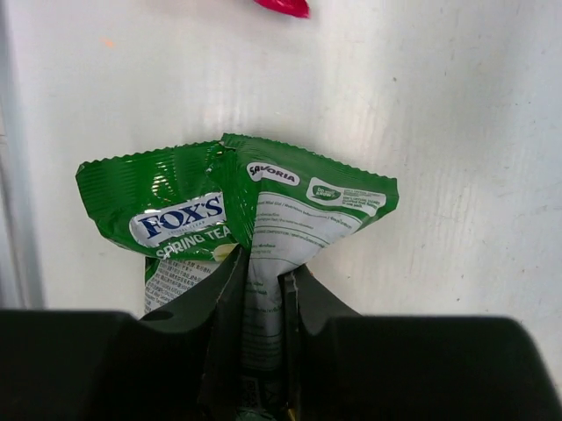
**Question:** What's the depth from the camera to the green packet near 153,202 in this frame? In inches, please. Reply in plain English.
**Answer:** The depth of the green packet near 153,202 is 5.5 in.

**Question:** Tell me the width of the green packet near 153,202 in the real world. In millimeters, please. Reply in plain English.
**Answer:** The estimated width of the green packet near 153,202 is 52 mm.

